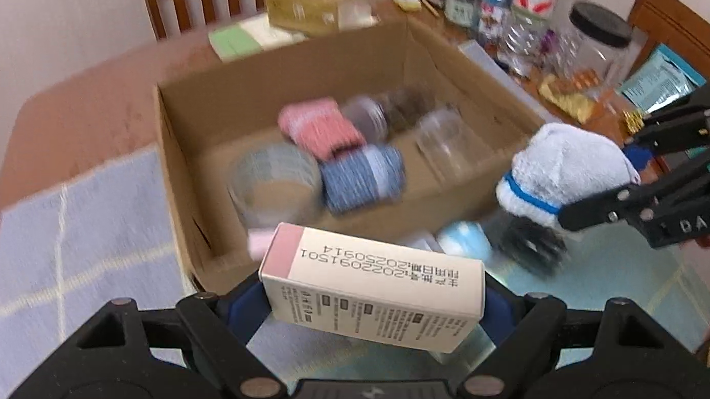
Would a robot that believes the dark jar seen at (530, 244) is further right than the pink knit roll seen at (321, 127) in this view be mistaken?

no

Which direction, left or right, should a viewer glance to move from the pink knit roll seen at (321, 127) over to the dark jar seen at (530, 244) in this picture?

right

Which vertical edge of the frame is not the closest one to the black-lidded jar seen at (599, 41), right or left?

left

To make the black-lidded jar seen at (599, 41)'s bounding box enclose the tape roll seen at (274, 178) as well, do you extend it on the right or left side?

left

